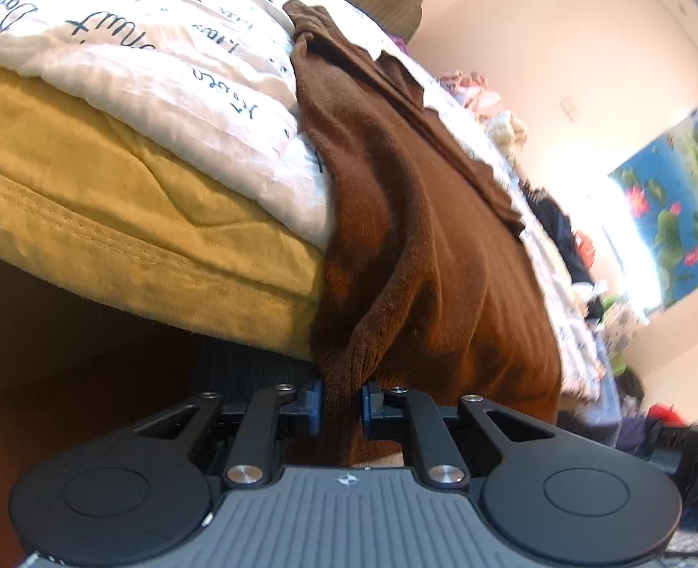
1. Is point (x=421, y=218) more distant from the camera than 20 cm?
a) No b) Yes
a) No
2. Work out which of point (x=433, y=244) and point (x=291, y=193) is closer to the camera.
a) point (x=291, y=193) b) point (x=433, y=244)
a) point (x=291, y=193)
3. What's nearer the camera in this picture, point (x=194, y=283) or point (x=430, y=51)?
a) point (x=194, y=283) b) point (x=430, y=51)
a) point (x=194, y=283)
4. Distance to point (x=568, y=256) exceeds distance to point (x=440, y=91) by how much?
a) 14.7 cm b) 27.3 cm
b) 27.3 cm
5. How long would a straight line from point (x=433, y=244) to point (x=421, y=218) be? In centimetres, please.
1.3 cm
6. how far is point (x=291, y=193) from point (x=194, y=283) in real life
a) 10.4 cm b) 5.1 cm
b) 5.1 cm
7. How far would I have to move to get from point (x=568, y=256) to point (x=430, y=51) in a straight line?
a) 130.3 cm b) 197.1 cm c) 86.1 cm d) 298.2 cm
b) 197.1 cm
